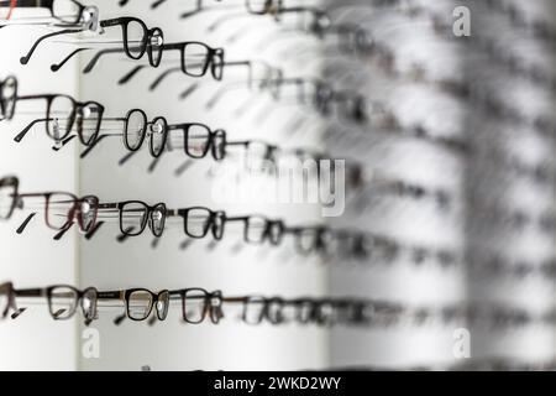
Q1. Which of the eyeglass temple arm at pixel (x=45, y=37) and the spot at pixel (x=283, y=83) is at the greater distance from the camera?
1: the spot at pixel (x=283, y=83) 2: the eyeglass temple arm at pixel (x=45, y=37)
A1. 1

Q2. i need the depth for the dark rimmed glasses at pixel (x=130, y=41)
1: 0.3 metres 2: 1.8 metres 3: 1.0 metres 4: 0.5 metres
A2. 2

Q3. What's the camera's distance to the glossy plastic frame at pixel (x=69, y=115)?
1: 3.7 metres 2: 0.8 metres 3: 1.8 metres
A3. 3

Q4. Next, the distance between the dark rimmed glasses at pixel (x=130, y=41) and the glossy plastic frame at pixel (x=69, y=115).
1: 0.2 metres 2: 0.1 metres
A4. 2

Q5. For this image, determine the depth of the spot at pixel (x=399, y=271).
1: 1.0 metres 2: 2.7 metres 3: 0.6 metres 4: 1.6 metres
A5. 2

Q6. Find the distance between the spot at pixel (x=26, y=31) and the camera.
1: 2.8 metres 2: 1.8 metres
A6. 2

Q7. How far from the camera would you say the spot at pixel (x=134, y=309) is?
1: 0.5 metres 2: 1.9 metres 3: 1.0 metres
A7. 2

